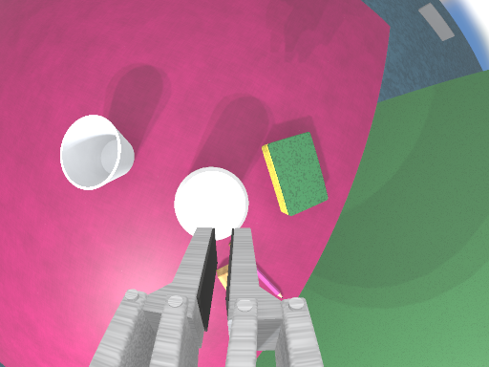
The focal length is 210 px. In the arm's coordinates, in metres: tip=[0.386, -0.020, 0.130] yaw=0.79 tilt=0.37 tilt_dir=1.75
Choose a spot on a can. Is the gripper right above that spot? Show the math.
Can: at (211, 202)
Spot straight below the gripper: (211, 211)
Offset right in the image ≈ 0.000 m
Offset up in the image ≈ 0.008 m
Image right, in the arm's axes = (cos(yaw), sin(yaw)) = (cos(0.79), sin(0.79)) = (0.704, 0.710)
Image up, in the arm's axes = (-sin(yaw), cos(yaw)) = (-0.710, 0.704)
Move = offset right × image right + offset up × image up = 0.000 × (0.704, 0.710) + 0.008 × (-0.710, 0.704) = (-0.006, 0.006) m
Target = tip + move = (0.386, -0.020) + (-0.006, 0.006) = (0.380, -0.014) m
Length of the move = √((-0.006)² + 0.006²) = 0.008 m
Lined up (within 0.02 m)? 0.008 < 0.02, so yes
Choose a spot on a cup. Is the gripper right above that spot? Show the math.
Cup: at (95, 153)
Spot straight below the gripper: (211, 211)
Offset right in the image ≈ -0.167 m
Offset up in the image ≈ 0.066 m
Image right, in the arm's axes = (cos(yaw), sin(yaw)) = (cos(0.79), sin(0.79)) = (0.704, 0.710)
Image up, in the arm's axes = (-sin(yaw), cos(yaw)) = (-0.710, 0.704)
Move = offset right × image right + offset up × image up = -0.167 × (0.704, 0.710) + 0.066 × (-0.710, 0.704) = (-0.164, -0.072) m
Target = tip + move = (0.386, -0.020) + (-0.164, -0.072) = (0.222, -0.092) m
Length of the move = √((-0.164)² + (-0.072)²) = 0.179 m
Lined up (within 0.02 m)? 0.179 ≥ 0.02, so no
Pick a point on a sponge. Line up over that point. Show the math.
Sponge: at (295, 173)
Spot straight below the gripper: (211, 211)
Offset right in the image ≈ 0.124 m
Offset up in the image ≈ 0.037 m
Image right, in the arm's axes = (cos(yaw), sin(yaw)) = (cos(0.79), sin(0.79)) = (0.704, 0.710)
Image up, in the arm's axes = (-sin(yaw), cos(yaw)) = (-0.710, 0.704)
Move = offset right × image right + offset up × image up = 0.124 × (0.704, 0.710) + 0.037 × (-0.710, 0.704) = (0.061, 0.114) m
Target = tip + move = (0.386, -0.020) + (0.061, 0.114) = (0.447, 0.094) m
Length of the move = √(0.061² + 0.114²) = 0.129 m
Lined up before moving (within 0.02 m)? 0.129 ≥ 0.02, so no
